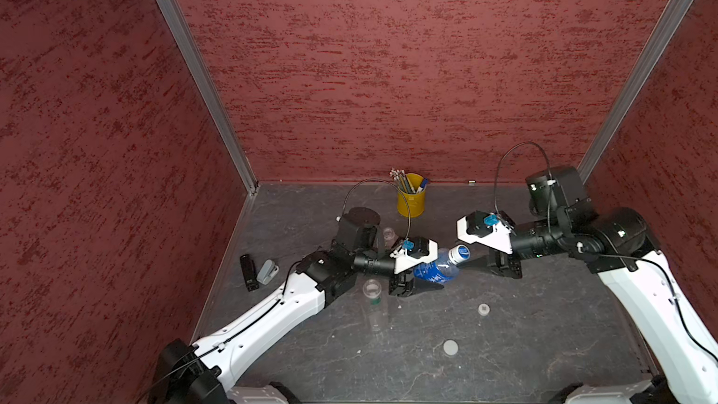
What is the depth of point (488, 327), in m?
0.900
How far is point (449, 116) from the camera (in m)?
1.051
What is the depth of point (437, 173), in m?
1.238
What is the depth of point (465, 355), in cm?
85.7
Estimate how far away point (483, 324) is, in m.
0.910
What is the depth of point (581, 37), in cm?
86.7
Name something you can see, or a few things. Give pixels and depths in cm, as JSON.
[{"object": "pencils bundle in cup", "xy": [401, 178], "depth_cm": 101.6}, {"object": "black stapler", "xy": [249, 269], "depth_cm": 97.1}, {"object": "grey small stapler", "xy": [269, 270], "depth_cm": 97.1}, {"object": "flat white bottle cap", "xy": [451, 347], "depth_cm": 86.8}]
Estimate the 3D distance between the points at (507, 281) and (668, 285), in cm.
59.9
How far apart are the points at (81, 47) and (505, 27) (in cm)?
88.0
